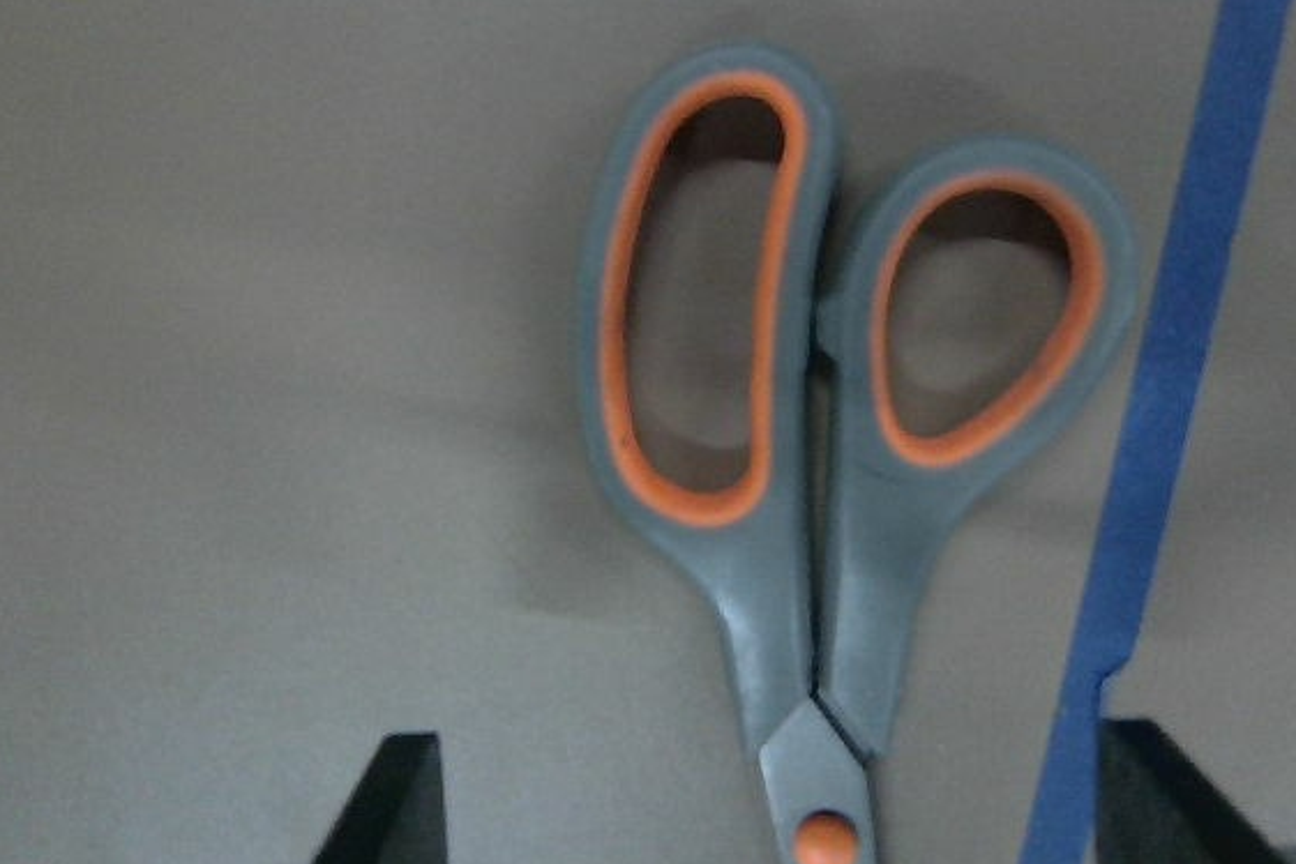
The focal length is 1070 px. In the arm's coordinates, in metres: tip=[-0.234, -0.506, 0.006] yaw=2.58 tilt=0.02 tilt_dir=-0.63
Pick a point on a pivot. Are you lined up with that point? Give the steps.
Pivot: pixel (826, 846)
Spot straight below the gripper: (761, 736)
Gap right in the image: about 0.010 m
Gap up in the image: about -0.020 m
Image right, in the arm's axes = (cos(yaw), sin(yaw)) = (cos(2.58), sin(2.58)) = (-0.846, 0.533)
Image up, in the arm's axes = (-sin(yaw), cos(yaw)) = (-0.533, -0.846)
Move = gap right * image right + gap up * image up = 0.010 * (-0.846, 0.533) + (-0.020) * (-0.533, -0.846) = (0.002, 0.022) m
Goal = tip + move = (-0.234, -0.506) + (0.002, 0.022) = (-0.232, -0.484) m
Distance to move = sqrt(0.002^2 + 0.022^2) = 0.022 m
Lined up (within 0.02 m)? 0.022 >= 0.02, so no
